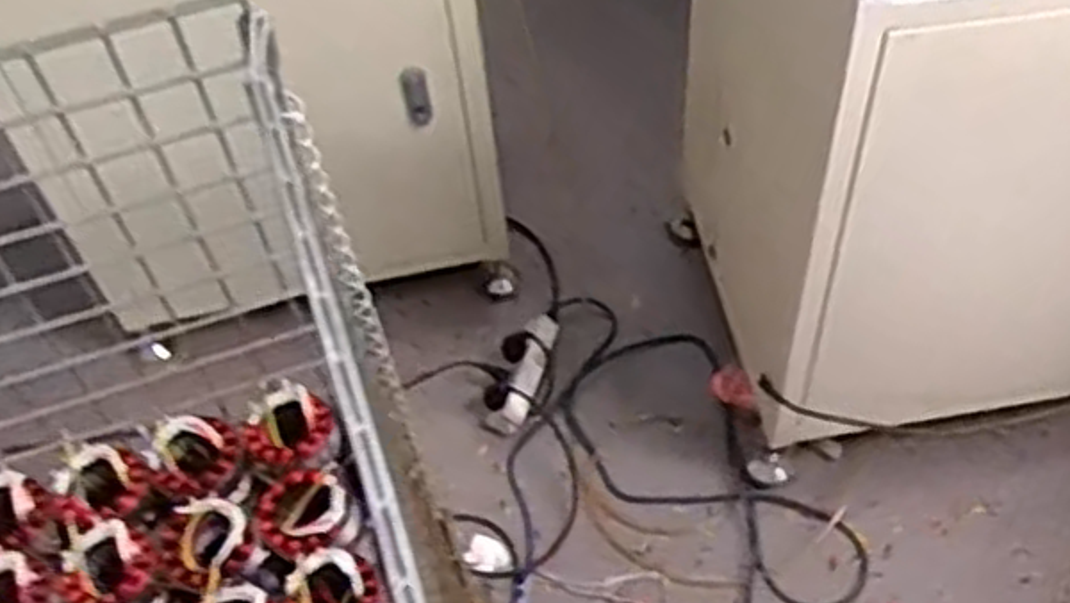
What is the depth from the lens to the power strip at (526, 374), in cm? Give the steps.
Opposite edges: (544, 313), (501, 435)
True size parallel to the image plane: about 18.1 cm
Size in pixels = sqrt((544 - 501)^2 + (435 - 313)^2) = 129 px
Focal length: about 1180 px
Distance from the camera = focal length * true size / size in pixels = 1180 * 18.1 / 129 = 165.6 cm
